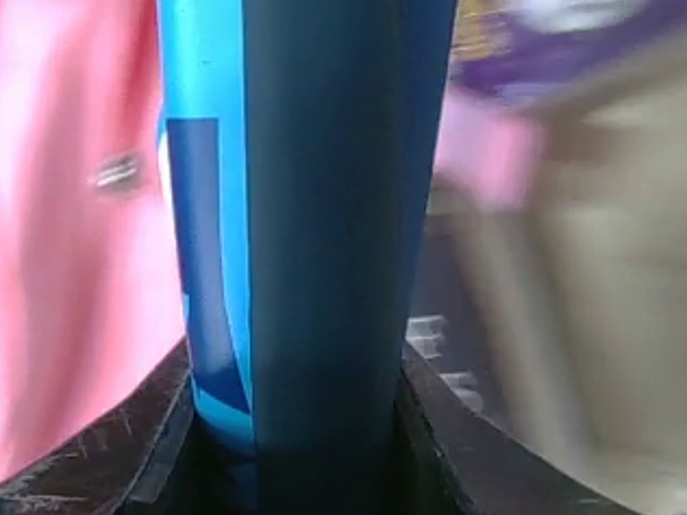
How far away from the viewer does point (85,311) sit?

Somewhere near 26.4 centimeters.

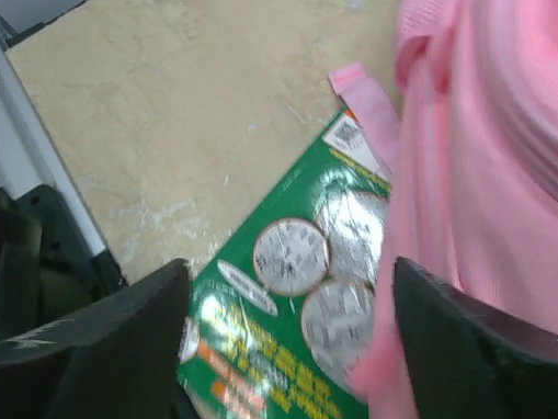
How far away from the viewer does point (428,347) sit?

Somewhere near 10.8 centimeters.

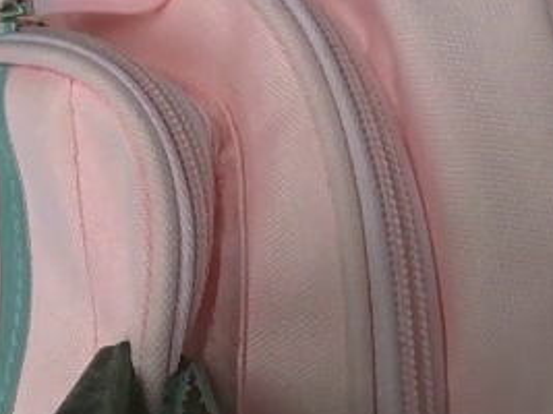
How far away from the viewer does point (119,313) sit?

Somewhere near 14.4 centimeters.

